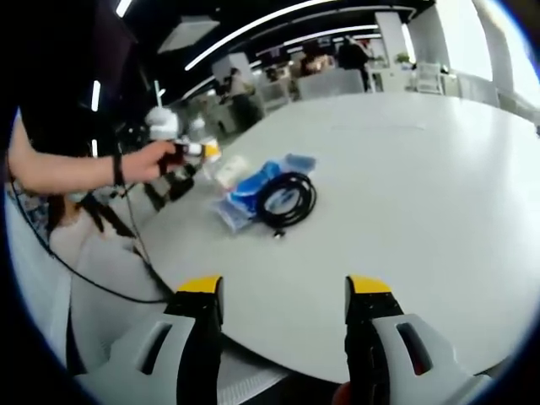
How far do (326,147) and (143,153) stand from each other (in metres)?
0.413

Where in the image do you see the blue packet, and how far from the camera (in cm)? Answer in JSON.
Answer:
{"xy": [253, 190], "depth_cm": 34.1}

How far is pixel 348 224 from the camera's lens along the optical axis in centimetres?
23.5

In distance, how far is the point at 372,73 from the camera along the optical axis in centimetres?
206.1

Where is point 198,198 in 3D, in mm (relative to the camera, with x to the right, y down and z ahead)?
(-212, 1, 448)

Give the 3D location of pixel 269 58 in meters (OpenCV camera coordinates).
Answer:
(-0.162, -2.786, 2.776)

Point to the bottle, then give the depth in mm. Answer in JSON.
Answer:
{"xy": [162, 122], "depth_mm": 290}

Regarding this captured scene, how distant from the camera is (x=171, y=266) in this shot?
0.282m

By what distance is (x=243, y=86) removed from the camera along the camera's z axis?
3090mm

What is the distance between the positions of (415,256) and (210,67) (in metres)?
4.636

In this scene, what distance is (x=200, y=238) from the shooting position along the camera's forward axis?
31.8 centimetres

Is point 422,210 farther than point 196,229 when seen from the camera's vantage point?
No

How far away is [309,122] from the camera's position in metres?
0.625

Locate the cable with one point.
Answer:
(287, 198)

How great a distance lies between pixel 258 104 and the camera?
328.0 centimetres

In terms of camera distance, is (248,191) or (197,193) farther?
(197,193)

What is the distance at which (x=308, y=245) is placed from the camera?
9.10 inches

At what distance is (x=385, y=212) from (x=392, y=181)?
0.243 ft

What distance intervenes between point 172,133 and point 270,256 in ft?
1.017

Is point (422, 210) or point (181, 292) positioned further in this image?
point (422, 210)
